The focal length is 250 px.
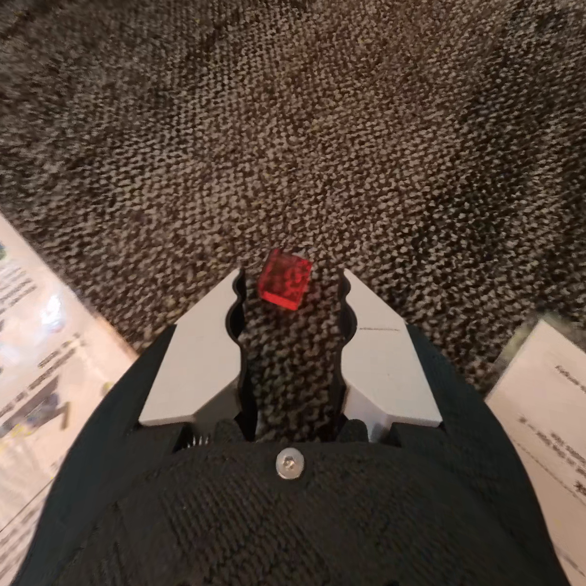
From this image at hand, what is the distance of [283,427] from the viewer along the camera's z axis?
0.13m

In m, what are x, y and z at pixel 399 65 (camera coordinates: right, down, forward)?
(0.099, -0.209, 0.227)

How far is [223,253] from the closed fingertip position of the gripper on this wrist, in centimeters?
4.9

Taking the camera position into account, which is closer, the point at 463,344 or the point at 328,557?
the point at 328,557

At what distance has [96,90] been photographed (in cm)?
20.9

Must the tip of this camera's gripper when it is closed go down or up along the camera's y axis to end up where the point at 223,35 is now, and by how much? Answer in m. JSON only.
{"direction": "up", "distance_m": 0.233}

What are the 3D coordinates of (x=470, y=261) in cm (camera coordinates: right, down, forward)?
(12.0, -2.1, 16.7)

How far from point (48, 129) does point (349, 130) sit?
239 mm

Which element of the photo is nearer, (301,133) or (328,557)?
(328,557)

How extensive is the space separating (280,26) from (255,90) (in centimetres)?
9.3

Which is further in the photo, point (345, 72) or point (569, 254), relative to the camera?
point (345, 72)

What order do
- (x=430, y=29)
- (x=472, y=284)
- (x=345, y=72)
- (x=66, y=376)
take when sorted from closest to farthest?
(x=66, y=376) → (x=472, y=284) → (x=345, y=72) → (x=430, y=29)

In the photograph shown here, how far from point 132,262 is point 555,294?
0.28 m

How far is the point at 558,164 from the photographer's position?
0.635 ft

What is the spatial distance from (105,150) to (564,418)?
1.147ft

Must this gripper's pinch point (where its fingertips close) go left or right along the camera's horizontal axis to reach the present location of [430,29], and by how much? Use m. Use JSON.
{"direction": "right", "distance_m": 0.137}

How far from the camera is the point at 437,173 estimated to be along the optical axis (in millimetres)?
189

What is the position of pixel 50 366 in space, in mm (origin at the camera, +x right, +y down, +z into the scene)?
(-138, 42, 140)

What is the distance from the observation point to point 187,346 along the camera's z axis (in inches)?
3.28

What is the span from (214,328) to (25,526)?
0.14 meters

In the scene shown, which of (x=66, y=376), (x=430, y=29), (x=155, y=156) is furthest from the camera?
(x=430, y=29)

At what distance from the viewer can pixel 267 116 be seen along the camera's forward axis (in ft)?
0.67

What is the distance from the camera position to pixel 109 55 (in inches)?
8.74

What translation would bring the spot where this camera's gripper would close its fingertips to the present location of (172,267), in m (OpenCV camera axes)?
(-0.079, -0.003, 0.008)

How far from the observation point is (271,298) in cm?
14.6

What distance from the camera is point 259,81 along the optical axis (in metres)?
0.22

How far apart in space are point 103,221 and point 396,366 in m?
0.20
